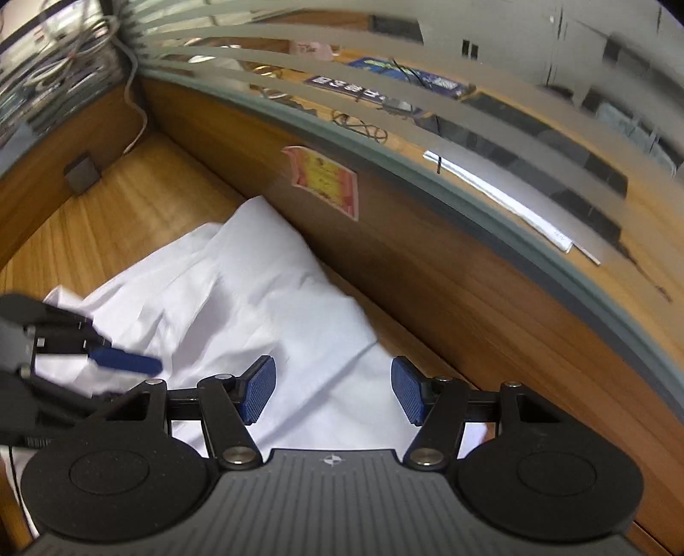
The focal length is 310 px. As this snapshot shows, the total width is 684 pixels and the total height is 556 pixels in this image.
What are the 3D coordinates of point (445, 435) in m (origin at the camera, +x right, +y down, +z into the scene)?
(0.024, 0.032, 0.063)

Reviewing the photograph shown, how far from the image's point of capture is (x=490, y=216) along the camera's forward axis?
12.9cm

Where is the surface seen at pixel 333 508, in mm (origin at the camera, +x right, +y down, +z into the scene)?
(0, 36, 44)

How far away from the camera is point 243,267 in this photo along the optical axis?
262 millimetres

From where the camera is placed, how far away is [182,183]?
1.199 feet

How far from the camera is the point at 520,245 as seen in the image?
0.122m

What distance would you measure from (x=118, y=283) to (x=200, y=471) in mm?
304

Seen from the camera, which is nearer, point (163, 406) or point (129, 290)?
point (163, 406)

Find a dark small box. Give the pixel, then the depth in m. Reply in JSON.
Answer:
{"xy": [81, 173], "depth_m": 0.388}

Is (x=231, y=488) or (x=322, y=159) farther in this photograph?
(x=322, y=159)

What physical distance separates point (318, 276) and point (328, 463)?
21.1 cm

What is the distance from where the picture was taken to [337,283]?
27.4 cm

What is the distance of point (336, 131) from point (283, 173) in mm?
80

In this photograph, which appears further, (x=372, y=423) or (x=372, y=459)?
(x=372, y=423)

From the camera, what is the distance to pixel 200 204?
0.339 meters

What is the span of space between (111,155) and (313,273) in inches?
18.85

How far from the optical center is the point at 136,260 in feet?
0.991

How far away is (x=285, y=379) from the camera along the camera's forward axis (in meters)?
0.214
